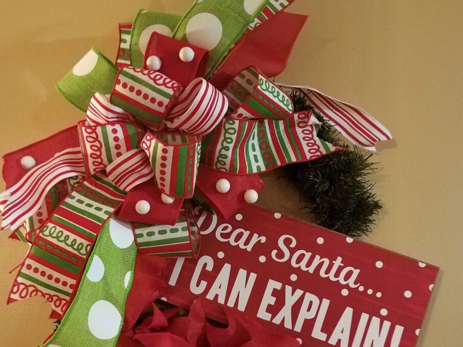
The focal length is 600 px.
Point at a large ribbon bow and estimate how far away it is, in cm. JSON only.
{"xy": [160, 152], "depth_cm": 70.2}
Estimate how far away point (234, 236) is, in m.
0.82
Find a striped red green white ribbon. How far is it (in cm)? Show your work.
Location: (66, 243)
Edge pixels: (11, 301), (107, 178)
Size in pixels = √((107 − 11)² + (301 − 178)²) = 156 px
Actual size ≈ 19.0 cm
Distance from the camera = focal length × actual size / size in pixels = 600 × 19.0 / 156 = 73.1 cm
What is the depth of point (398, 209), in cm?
84.2
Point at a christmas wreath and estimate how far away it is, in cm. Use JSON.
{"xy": [162, 208], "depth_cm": 74.5}
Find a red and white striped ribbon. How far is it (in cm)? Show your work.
Location: (346, 118)
Edge pixels: (276, 83), (388, 140)
Size in pixels = √((388 − 276)² + (140 − 83)²) = 126 px
Actual size ≈ 17.0 cm
Distance from the camera = focal length × actual size / size in pixels = 600 × 17.0 / 126 = 81.0 cm
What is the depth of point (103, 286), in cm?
72.5
